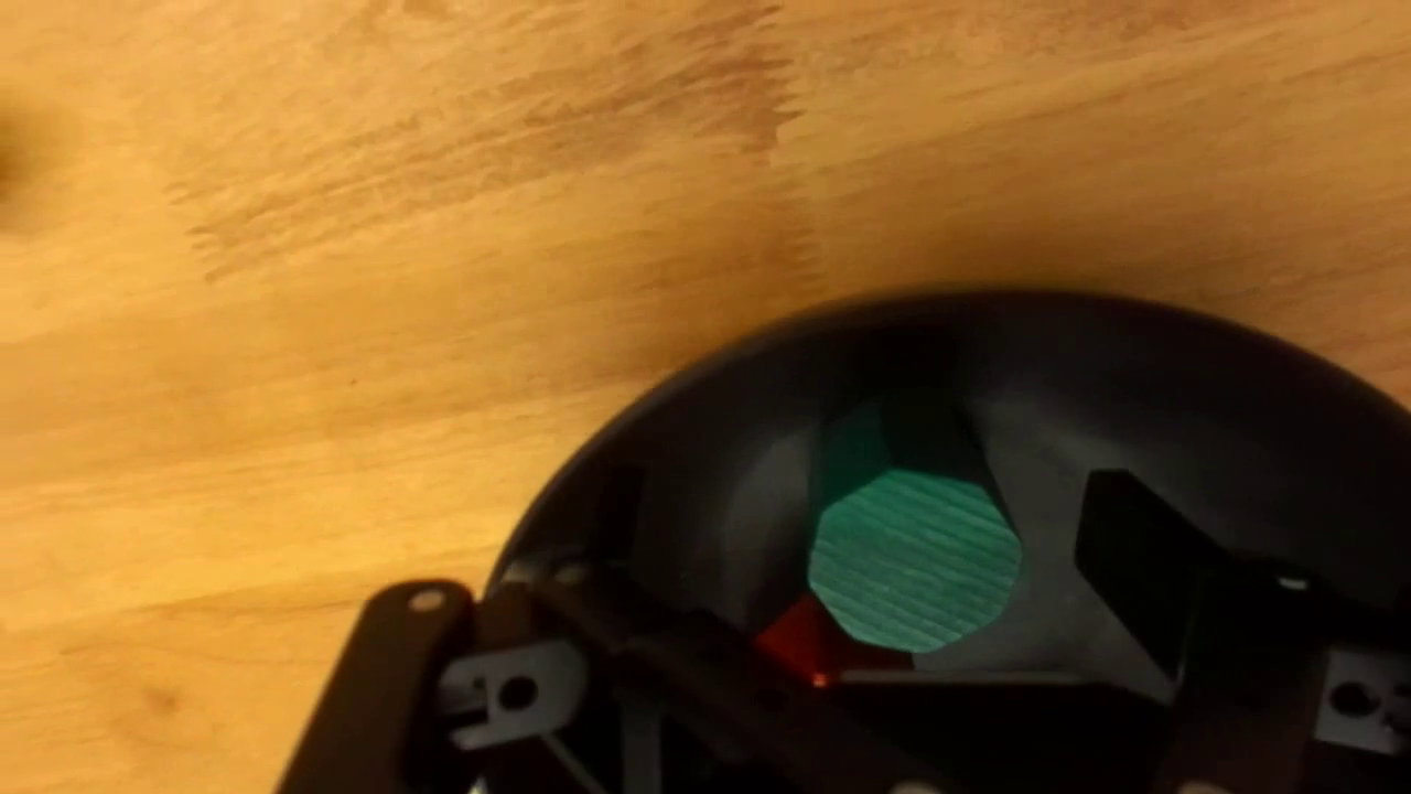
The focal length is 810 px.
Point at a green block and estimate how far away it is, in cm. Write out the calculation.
Pixel: (916, 562)
Edges: (807, 565), (994, 485)
Size in pixels = sqrt((994 - 807)**2 + (565 - 485)**2) = 203 px
True size ~ 3.7 cm
Distance = focal length * true size / size in pixels = 810 * 3.7 / 203 = 14.8 cm
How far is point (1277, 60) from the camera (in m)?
0.148
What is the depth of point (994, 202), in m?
0.162
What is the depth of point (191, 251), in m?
0.180
